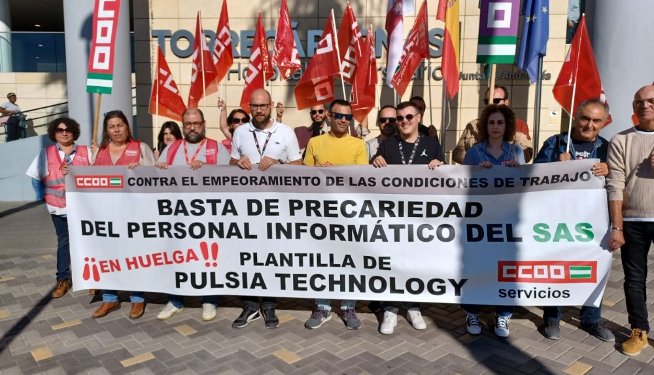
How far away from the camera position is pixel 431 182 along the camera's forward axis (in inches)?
163

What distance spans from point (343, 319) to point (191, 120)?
93.0 inches

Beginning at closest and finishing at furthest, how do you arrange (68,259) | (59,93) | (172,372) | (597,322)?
(172,372), (597,322), (68,259), (59,93)

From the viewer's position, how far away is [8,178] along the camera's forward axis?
1173 cm

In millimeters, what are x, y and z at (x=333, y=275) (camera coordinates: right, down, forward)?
(55, 781, 4301)

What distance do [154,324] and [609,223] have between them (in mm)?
4043

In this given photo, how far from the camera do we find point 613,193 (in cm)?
379

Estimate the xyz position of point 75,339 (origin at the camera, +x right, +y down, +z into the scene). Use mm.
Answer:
(-2145, 1297, 4133)

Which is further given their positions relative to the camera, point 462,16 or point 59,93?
point 59,93

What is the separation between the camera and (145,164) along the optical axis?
472 cm

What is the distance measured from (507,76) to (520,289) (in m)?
7.59

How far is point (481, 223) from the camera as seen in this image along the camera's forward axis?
4.13 meters

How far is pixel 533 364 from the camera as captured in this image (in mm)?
3678

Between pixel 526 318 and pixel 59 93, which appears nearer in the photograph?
pixel 526 318

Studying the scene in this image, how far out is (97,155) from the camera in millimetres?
4785

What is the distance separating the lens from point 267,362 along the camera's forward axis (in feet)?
12.2

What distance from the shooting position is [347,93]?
10.7 metres

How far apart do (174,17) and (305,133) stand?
5.78 metres

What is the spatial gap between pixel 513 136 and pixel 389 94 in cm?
677

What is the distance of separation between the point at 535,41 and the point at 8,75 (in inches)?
555

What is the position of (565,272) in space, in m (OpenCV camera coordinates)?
(1.99, 0.71, 4.04)

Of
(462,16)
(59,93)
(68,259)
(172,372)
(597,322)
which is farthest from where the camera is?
(59,93)
